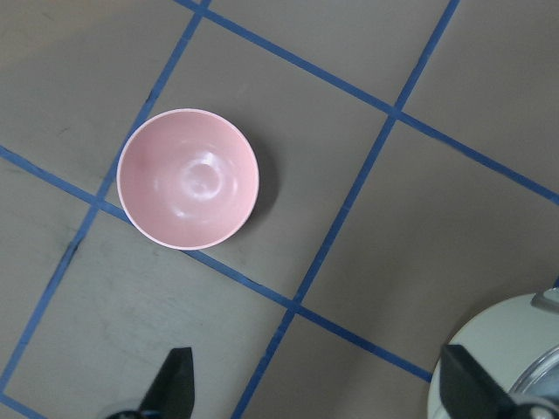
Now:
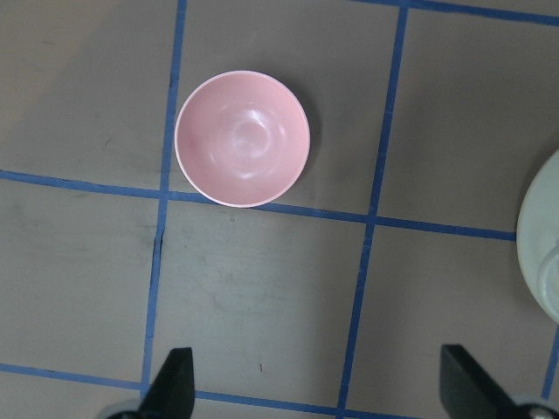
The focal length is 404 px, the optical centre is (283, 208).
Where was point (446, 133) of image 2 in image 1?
[395, 248]
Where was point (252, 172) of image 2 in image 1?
[193, 214]
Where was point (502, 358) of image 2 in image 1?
out of view
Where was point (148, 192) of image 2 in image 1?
[83, 193]
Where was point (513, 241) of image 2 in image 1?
[427, 381]
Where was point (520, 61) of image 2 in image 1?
[488, 205]
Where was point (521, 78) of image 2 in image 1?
[484, 222]
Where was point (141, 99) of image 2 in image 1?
[115, 104]
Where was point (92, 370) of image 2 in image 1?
out of view
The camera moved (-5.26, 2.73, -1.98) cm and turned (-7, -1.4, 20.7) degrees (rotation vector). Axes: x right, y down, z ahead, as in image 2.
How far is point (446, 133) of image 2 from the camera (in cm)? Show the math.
Match in image 1: (395, 248)
Lens distortion: small
Without the rotation = (395, 248) rotated by (7, 1.4, -20.7) degrees = (404, 155)
Parallax in x = 404 - 446 = -42 px
Pixels from centre = 404 - 283 = 121 px
Depth = (focal length × move right - pixels from centre × move ahead) / parallax = (404 × (-5.26) - 121 × (-1.98)) / (-42) = (-2125.04 - (-239.58)) / (-42) = -1885.46 / (-42) = 44.9 cm
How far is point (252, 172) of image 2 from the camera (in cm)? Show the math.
Match in image 1: (193, 214)
Lens distortion: small
Without the rotation = (193, 214) rotated by (7, 1.4, -20.7) degrees = (202, 195)
Parallax in x = 202 - 252 = -50 px
Pixels from centre = 202 - 283 = -81 px
Depth = (focal length × move right - pixels from centre × move ahead) / parallax = (404 × (-5.26) - (-81) × (-1.98)) / (-50) = (-2125.04 - 160.38) / (-50) = -2285.42 / (-50) = 45.7 cm
